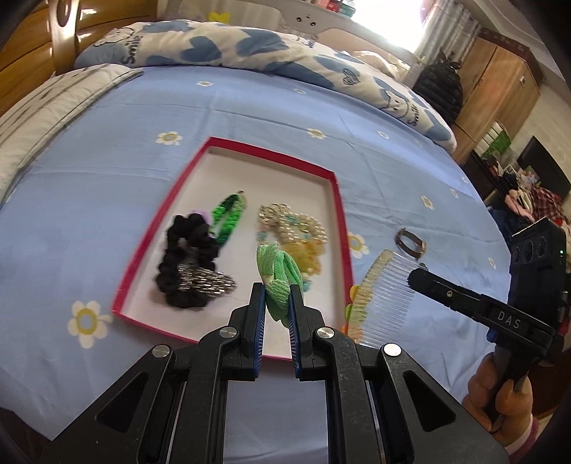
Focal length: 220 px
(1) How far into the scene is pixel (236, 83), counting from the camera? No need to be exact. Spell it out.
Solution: five hundred forty-three millimetres
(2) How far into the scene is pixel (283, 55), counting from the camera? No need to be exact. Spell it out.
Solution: six hundred twenty-four millimetres
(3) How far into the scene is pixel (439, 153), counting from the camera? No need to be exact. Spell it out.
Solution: eight hundred thirty-nine millimetres
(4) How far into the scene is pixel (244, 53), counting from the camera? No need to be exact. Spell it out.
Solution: five hundred ninety-five millimetres
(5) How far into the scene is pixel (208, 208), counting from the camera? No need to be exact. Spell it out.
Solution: two hundred fifty-nine millimetres
